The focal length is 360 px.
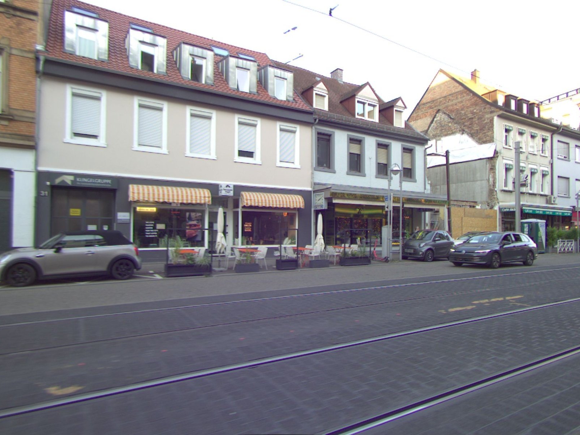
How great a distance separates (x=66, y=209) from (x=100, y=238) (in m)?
3.47

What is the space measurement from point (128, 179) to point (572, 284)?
15.1 m

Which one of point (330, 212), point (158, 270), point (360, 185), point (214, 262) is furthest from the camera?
point (330, 212)

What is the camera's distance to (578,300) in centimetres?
722

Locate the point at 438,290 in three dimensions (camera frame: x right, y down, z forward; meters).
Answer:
(3.36, 1.59, 8.20)

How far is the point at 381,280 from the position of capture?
9.62 metres

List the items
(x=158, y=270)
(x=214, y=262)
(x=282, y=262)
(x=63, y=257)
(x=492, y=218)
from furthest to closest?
(x=492, y=218) → (x=214, y=262) → (x=282, y=262) → (x=158, y=270) → (x=63, y=257)

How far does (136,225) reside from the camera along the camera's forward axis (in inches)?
774

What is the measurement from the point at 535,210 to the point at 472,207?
6.14 m

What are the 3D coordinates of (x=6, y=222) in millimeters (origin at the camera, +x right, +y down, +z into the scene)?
(-10268, 173, 12655)

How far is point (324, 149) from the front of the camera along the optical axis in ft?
72.2

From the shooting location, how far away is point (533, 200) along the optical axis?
28.7 metres

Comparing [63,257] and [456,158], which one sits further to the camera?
[456,158]

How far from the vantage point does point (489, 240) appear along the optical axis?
15.0m

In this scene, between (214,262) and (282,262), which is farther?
(214,262)

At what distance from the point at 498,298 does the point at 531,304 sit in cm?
53

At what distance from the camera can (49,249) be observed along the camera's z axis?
31.8 ft

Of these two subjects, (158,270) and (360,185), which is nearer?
(158,270)

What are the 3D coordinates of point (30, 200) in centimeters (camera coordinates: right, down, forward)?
(-947, -59, 1280)

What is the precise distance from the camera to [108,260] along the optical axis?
10409mm

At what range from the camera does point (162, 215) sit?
20.3 meters

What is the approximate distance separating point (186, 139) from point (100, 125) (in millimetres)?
3426

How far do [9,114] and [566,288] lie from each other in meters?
17.6
